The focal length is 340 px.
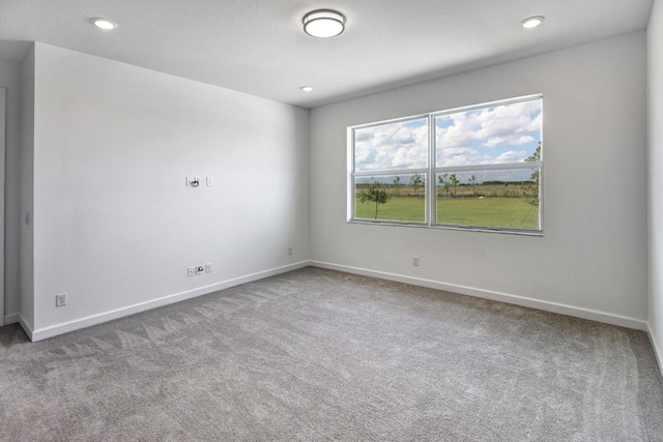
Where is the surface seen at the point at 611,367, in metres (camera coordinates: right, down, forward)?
(1.97, 1.03, 2.38)

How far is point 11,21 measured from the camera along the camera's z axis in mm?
2576

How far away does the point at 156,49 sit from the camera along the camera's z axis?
3150 mm

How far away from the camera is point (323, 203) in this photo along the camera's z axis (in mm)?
5527

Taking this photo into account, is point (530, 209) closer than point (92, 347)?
No

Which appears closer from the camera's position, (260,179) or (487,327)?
(487,327)

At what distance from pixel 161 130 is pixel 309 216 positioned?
8.75ft

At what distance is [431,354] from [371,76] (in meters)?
3.11

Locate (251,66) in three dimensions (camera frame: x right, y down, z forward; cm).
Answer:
(-86, -166, 364)

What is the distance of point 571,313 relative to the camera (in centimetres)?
337

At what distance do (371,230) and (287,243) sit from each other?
4.47 feet

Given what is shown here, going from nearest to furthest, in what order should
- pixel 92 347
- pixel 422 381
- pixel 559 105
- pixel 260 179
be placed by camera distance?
pixel 422 381, pixel 92 347, pixel 559 105, pixel 260 179

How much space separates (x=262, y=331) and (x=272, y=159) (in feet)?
9.19

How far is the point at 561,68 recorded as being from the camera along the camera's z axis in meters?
3.33

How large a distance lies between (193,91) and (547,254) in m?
4.36

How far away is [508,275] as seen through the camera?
3779 millimetres

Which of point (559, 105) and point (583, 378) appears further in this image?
point (559, 105)

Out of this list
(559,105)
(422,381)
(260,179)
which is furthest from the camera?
(260,179)

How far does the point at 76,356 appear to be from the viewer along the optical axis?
2623mm

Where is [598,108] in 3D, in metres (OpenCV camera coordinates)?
(2.49, -1.05, 3.16)

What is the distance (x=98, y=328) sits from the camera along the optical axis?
3178mm

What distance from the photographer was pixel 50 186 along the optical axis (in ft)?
9.87

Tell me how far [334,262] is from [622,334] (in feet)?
11.6
